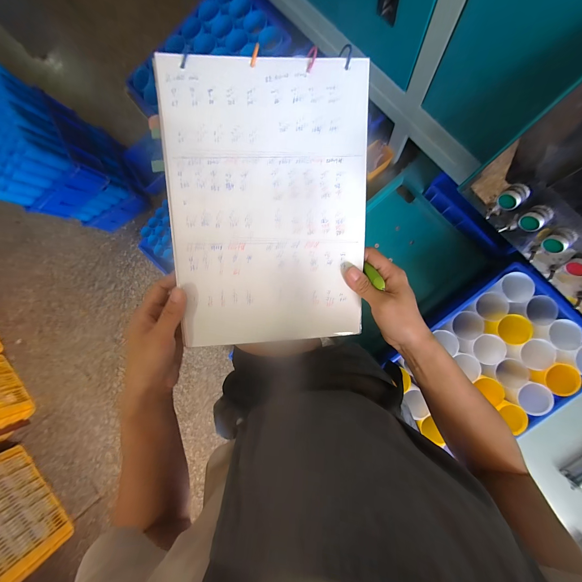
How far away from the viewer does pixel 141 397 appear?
10.06 inches

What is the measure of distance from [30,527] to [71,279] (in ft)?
4.777

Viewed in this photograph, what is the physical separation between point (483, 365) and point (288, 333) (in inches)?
19.34

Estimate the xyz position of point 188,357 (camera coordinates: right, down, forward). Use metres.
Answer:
(-0.578, 0.374, 1.409)

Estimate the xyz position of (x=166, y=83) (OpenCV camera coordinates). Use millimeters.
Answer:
(-122, -203, 246)

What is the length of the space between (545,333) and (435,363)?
41.7 centimetres

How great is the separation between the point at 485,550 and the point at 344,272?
242 millimetres

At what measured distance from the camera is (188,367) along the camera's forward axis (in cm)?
142.5

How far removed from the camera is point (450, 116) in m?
0.451

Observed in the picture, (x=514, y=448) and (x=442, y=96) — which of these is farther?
(x=442, y=96)

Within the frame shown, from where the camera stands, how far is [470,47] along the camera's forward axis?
0.352m

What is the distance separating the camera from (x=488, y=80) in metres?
0.360

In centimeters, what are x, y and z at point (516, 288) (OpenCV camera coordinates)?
(47.6, -0.6, 52.9)

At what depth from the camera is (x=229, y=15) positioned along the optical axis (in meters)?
0.701

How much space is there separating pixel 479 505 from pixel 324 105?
0.385 metres

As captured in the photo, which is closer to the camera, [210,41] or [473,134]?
[473,134]

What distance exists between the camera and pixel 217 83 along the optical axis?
0.251m

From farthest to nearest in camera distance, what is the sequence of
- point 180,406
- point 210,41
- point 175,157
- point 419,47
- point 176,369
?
point 180,406 > point 210,41 > point 419,47 > point 176,369 > point 175,157

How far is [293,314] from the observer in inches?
11.53

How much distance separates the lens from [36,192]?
1.114m

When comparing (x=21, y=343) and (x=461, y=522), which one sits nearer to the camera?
(x=461, y=522)

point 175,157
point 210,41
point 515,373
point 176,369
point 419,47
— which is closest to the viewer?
point 175,157

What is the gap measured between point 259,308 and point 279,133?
0.188m
